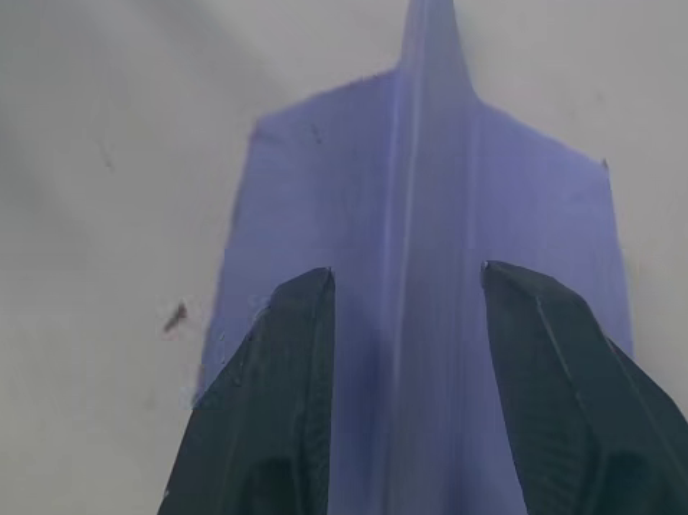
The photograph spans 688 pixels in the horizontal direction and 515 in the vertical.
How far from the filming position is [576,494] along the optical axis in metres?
0.064

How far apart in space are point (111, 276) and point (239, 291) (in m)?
0.036

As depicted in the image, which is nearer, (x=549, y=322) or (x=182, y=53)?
(x=549, y=322)

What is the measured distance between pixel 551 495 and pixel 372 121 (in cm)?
9.4

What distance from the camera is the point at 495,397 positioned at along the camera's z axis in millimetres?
102

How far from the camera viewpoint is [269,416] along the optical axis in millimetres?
64

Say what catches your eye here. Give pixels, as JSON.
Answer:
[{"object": "paper airplane", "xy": [423, 298]}]

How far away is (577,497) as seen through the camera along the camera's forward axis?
2.49 inches

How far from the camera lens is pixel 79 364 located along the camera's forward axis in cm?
13.4

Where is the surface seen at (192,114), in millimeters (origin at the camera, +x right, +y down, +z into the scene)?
(-43, -41, 159)

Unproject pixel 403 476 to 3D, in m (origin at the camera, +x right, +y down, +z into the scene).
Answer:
(0.010, 0.036, 0.093)

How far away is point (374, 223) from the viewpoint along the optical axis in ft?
0.397

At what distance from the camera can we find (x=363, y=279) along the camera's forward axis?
112 mm

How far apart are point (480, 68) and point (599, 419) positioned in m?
0.134

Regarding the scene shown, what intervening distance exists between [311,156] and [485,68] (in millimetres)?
72

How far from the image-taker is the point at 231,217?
140 mm

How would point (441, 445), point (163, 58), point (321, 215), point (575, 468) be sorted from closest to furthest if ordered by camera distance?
point (575, 468)
point (441, 445)
point (321, 215)
point (163, 58)

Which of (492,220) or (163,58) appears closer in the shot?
(492,220)
